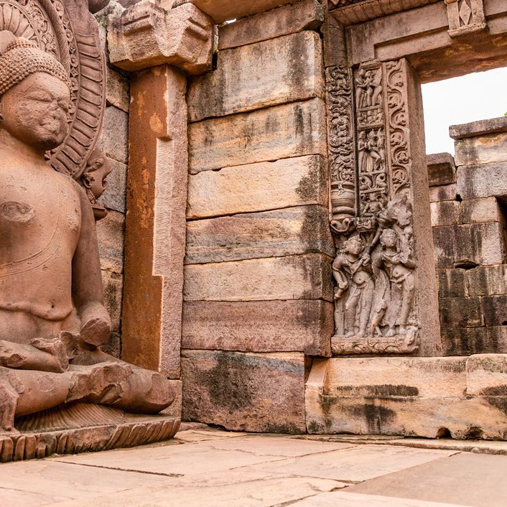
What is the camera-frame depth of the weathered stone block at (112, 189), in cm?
553.1
